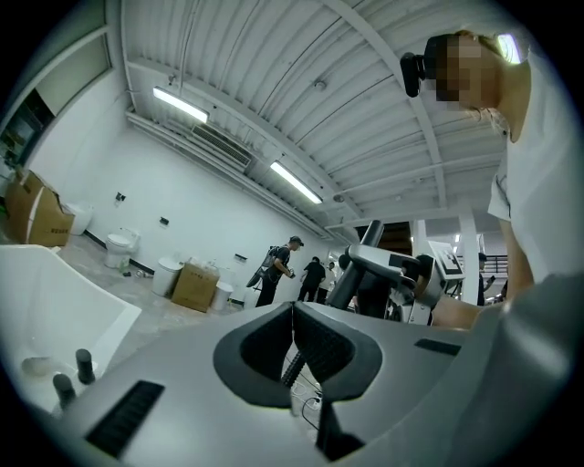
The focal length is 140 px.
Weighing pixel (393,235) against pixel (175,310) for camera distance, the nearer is pixel (175,310).
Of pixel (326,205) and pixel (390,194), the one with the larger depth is pixel (326,205).
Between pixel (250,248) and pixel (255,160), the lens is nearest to pixel (255,160).
